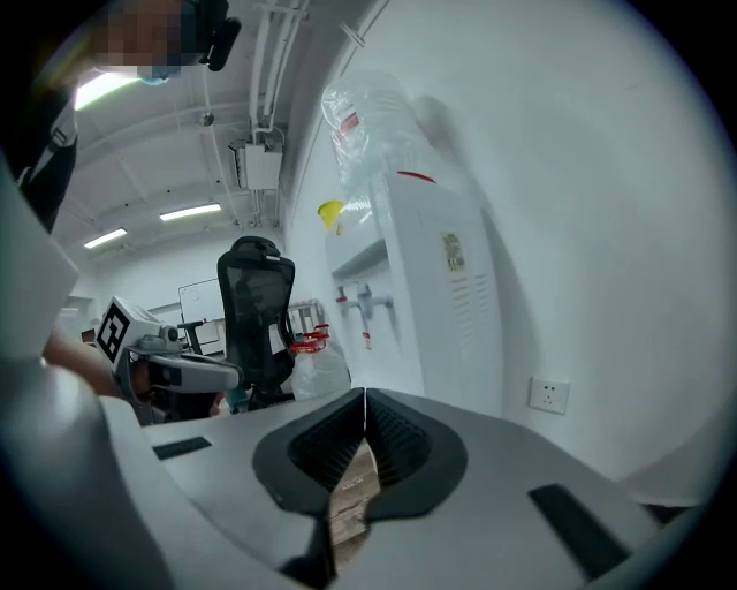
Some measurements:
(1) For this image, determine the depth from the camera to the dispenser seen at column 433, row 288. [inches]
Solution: 9.2
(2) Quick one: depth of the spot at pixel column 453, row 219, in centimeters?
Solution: 27.7
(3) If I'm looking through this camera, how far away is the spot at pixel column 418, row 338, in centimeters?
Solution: 21.5
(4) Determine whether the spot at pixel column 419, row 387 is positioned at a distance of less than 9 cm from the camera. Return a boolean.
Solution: false
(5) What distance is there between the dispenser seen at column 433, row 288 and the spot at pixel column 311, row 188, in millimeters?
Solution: 1776
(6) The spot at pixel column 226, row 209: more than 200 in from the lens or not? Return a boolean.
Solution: false
